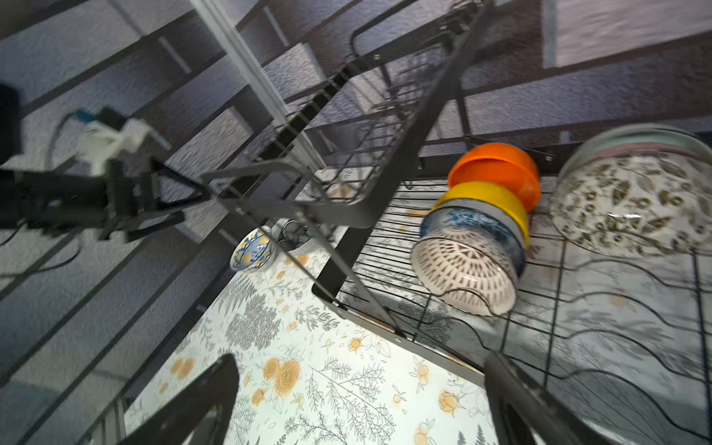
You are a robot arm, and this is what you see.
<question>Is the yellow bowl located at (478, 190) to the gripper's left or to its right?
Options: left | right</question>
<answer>right</answer>
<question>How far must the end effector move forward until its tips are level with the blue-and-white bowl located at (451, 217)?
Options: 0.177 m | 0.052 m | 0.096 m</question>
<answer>0.177 m</answer>
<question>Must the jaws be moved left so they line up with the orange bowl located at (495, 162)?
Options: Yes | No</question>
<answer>No</answer>
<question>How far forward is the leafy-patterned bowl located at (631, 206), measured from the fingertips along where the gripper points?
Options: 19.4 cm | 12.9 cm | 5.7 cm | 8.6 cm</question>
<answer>19.4 cm</answer>
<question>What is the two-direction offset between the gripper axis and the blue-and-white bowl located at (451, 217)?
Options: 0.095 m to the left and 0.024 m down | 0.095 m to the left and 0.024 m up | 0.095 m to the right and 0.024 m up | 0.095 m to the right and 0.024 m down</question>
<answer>0.095 m to the right and 0.024 m down</answer>
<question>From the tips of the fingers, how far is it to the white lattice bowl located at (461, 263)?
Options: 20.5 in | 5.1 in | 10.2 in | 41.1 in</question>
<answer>10.2 in</answer>
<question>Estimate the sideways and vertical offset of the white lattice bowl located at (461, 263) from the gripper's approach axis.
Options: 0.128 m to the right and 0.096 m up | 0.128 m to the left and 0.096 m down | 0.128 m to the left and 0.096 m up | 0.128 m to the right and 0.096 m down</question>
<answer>0.128 m to the right and 0.096 m down</answer>
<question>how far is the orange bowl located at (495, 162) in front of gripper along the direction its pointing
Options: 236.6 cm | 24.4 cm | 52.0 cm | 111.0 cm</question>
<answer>24.4 cm</answer>
